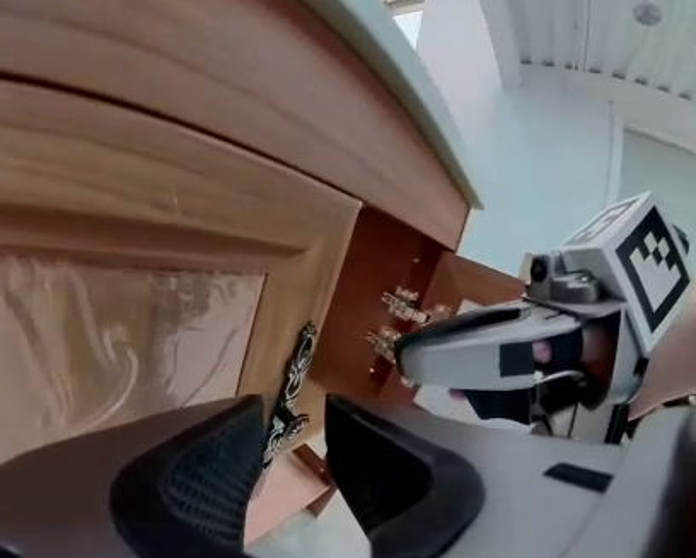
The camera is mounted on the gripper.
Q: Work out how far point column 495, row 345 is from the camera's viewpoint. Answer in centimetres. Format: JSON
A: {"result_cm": 13.9}
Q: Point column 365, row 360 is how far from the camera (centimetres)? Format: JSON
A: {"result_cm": 46.9}
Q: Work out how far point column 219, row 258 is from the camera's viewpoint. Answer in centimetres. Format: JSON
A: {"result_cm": 10.4}
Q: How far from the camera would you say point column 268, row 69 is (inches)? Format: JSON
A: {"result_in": 3.1}
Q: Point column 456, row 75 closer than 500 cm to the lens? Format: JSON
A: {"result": true}
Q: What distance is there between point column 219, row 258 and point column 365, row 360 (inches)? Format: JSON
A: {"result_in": 16.1}
